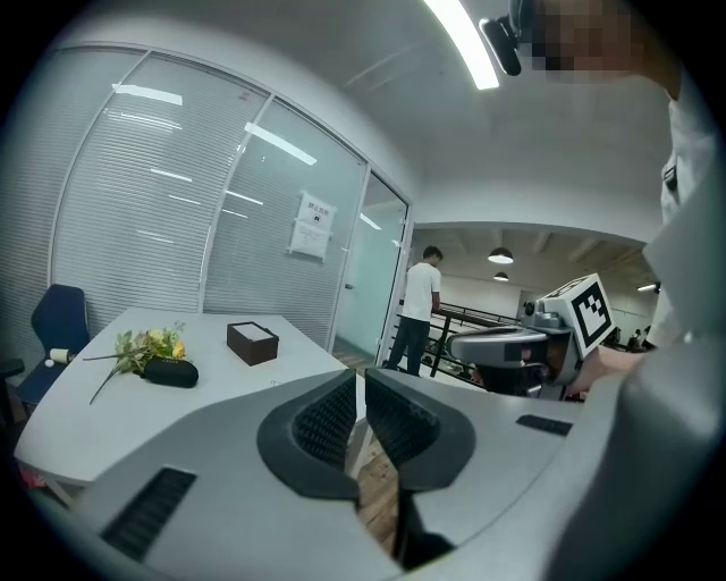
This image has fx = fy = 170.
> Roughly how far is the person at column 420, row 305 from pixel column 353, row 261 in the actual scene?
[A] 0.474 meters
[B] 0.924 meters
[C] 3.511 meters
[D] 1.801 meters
[B]
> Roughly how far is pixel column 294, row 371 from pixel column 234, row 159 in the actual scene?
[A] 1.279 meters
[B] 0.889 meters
[A]
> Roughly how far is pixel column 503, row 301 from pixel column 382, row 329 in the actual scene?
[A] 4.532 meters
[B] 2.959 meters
[B]
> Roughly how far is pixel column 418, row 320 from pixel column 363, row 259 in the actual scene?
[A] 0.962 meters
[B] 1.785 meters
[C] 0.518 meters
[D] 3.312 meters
[A]
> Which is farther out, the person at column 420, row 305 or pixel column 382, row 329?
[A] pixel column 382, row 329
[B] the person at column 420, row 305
[A]
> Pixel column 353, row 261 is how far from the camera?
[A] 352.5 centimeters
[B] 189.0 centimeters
[B]
